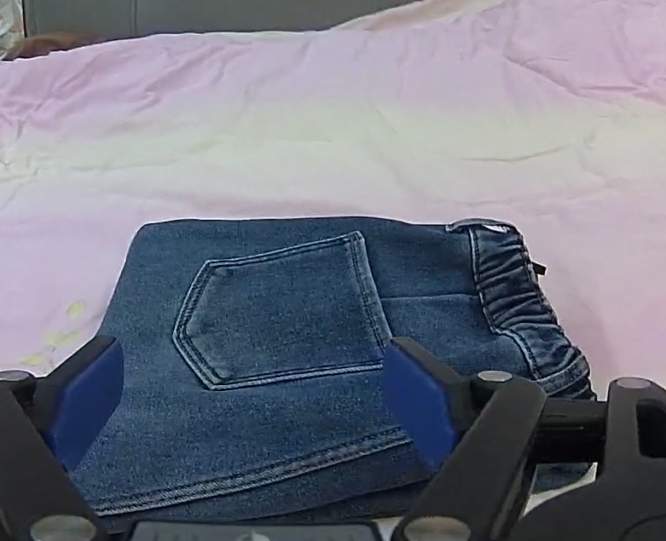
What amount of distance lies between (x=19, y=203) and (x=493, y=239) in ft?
1.634

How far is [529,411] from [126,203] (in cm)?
59.3

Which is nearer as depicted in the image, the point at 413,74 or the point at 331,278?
the point at 331,278

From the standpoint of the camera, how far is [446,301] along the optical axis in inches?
16.95

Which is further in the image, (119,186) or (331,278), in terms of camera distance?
(119,186)

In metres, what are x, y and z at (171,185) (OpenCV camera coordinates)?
(-0.174, -0.091, 0.658)

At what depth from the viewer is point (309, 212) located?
23.96 inches

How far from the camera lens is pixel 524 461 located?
82 mm

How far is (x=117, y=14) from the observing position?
4.121 ft

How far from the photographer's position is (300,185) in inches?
25.70

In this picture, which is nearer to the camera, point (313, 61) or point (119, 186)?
point (119, 186)

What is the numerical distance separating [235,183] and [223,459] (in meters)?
0.386

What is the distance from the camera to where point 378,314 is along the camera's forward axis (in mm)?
410

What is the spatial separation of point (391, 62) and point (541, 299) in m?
0.604

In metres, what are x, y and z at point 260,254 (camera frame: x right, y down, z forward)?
(-0.054, -0.012, 0.464)

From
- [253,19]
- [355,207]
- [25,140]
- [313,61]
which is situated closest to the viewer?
[355,207]

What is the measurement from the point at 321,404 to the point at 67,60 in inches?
31.05

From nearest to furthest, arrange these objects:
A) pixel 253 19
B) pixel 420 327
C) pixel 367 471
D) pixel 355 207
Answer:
1. pixel 367 471
2. pixel 420 327
3. pixel 355 207
4. pixel 253 19

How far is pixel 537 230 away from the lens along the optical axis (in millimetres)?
573

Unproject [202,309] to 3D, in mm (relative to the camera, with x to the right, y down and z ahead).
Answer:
(-89, 28, 427)

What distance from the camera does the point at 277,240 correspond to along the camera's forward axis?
18.70 inches

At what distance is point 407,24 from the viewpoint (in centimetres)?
112.1

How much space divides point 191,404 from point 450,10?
98.2 cm
